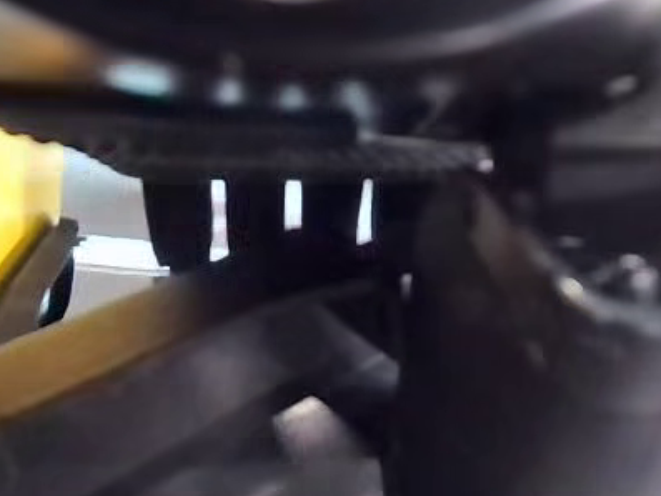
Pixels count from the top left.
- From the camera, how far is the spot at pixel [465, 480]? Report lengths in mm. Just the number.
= 65
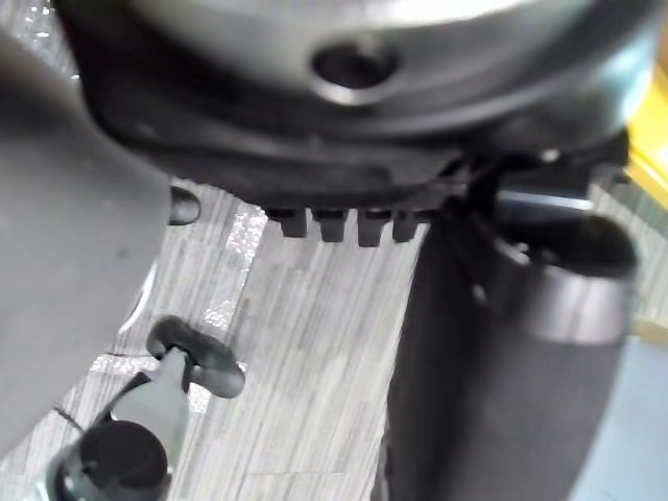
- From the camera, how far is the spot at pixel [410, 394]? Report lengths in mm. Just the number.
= 65
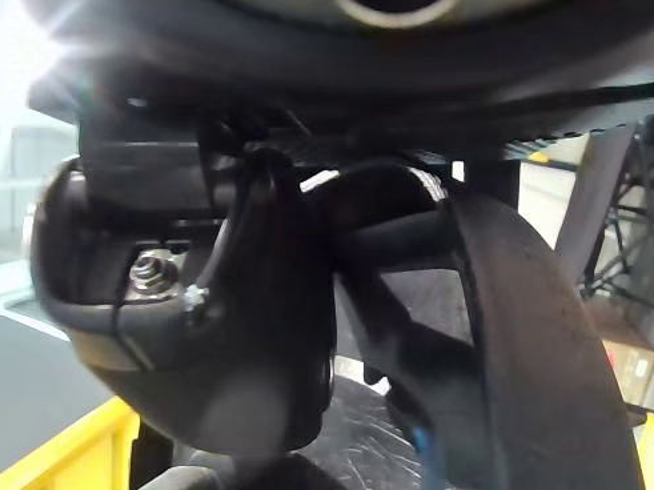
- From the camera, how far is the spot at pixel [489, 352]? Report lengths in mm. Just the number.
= 62
